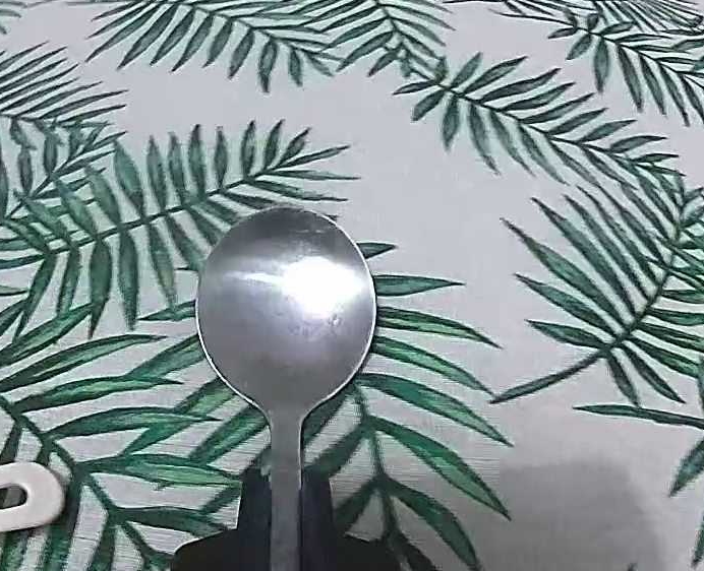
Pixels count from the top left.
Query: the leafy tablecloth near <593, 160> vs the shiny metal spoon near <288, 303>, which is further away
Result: the leafy tablecloth
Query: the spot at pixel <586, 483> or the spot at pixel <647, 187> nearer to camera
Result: the spot at pixel <586, 483>
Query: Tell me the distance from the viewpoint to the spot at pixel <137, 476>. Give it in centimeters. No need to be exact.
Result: 13 centimetres
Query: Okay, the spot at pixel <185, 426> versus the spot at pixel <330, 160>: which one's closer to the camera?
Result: the spot at pixel <185, 426>
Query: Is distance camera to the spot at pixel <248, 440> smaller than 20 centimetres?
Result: yes
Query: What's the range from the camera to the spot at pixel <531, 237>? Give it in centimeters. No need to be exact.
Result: 18 centimetres
